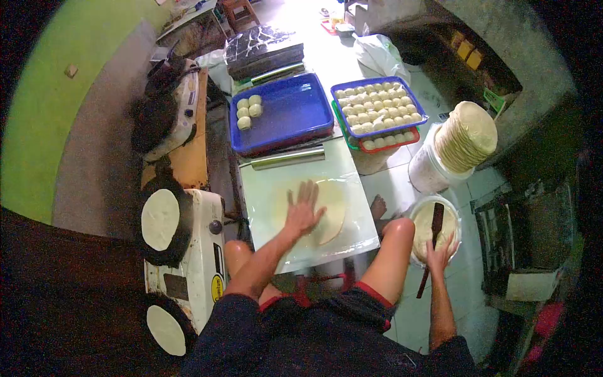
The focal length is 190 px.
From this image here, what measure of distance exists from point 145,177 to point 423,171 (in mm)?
1294

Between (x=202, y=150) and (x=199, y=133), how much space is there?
0.103 meters

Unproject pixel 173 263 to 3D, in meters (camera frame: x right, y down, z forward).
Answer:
(-0.432, 0.265, 0.544)

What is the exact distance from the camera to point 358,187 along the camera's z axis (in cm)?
59.5

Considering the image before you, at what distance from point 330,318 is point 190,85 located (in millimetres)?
1240

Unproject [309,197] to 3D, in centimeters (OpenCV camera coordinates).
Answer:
(4.1, 2.6, 60.9)

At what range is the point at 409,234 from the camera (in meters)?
0.527

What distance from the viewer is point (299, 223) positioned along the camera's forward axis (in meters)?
0.571

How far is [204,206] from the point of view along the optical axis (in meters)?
0.605

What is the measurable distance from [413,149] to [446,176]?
1.475ft

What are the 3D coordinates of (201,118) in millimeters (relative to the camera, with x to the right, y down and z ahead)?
(-465, -345, 825)

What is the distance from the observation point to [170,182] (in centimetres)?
64.0

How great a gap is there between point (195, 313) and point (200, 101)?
97.1cm

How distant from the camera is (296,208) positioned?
0.597 m

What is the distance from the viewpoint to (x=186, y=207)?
22.76 inches

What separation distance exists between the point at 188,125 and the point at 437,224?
46.55 inches

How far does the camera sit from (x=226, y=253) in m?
0.616

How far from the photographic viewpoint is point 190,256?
55.3cm
